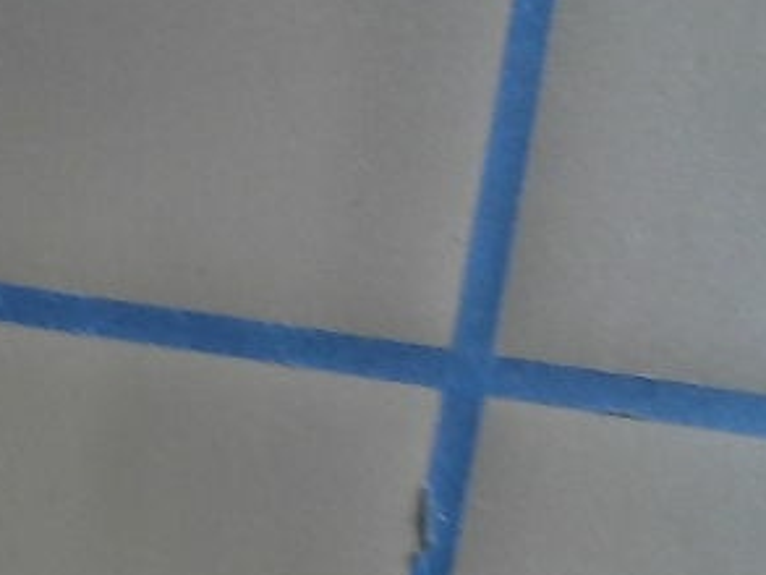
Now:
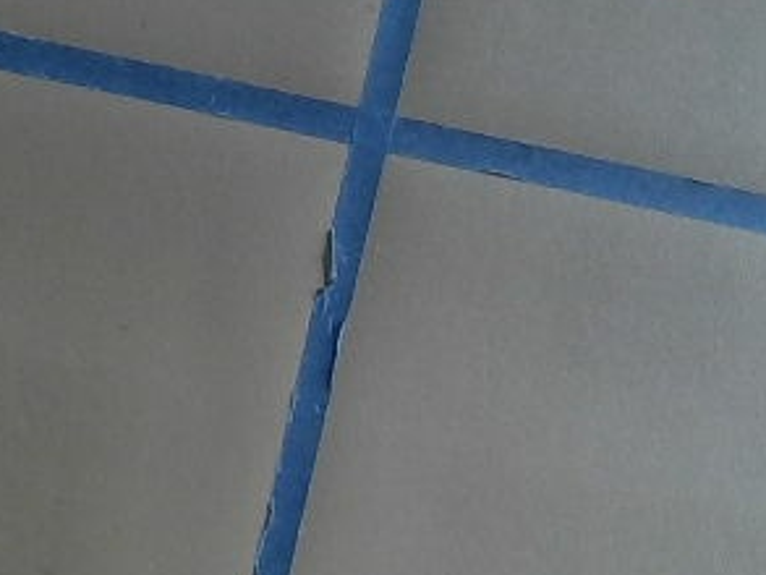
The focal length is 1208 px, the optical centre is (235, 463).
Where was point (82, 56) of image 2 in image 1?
[135, 310]
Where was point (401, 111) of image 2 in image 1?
[499, 350]
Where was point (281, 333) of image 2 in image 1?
out of view
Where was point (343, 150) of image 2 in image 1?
[434, 396]
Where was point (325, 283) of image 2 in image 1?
[420, 547]
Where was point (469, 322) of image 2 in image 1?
out of view
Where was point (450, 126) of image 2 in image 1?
[557, 363]
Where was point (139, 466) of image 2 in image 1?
out of view
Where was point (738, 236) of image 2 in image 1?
out of view
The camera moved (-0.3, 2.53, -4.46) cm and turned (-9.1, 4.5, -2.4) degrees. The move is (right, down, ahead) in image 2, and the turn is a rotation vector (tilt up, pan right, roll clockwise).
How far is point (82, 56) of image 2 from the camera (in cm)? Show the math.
Same point in image 1: (135, 310)
Lens distortion: small
Without the rotation = (135, 310) rotated by (9.1, -4.5, 2.4) degrees = (44, 100)
Parallax in y = 100 - 56 = 44 px
Pixels from centre = 100 - 463 = -363 px
Depth = (focal length * move down - pixels from centre * move ahead) / parallax = (1208 * 2.53 - (-363) * (-4.46)) / 44 = (3056.24 - 1618.98) / 44 = 1437.26 / 44 = 32.7 cm
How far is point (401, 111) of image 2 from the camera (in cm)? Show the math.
Same point in image 1: (499, 350)
Lens distortion: small
Without the rotation = (499, 350) rotated by (9.1, -4.5, 2.4) degrees = (415, 164)
Parallax in y = 164 - 111 = 53 px
Pixels from centre = 164 - 463 = -299 px
Depth = (focal length * move down - pixels from centre * move ahead) / parallax = (1208 * 2.53 - (-299) * (-4.46)) / 53 = (3056.24 - 1333.54) / 53 = 1722.7 / 53 = 32.5 cm
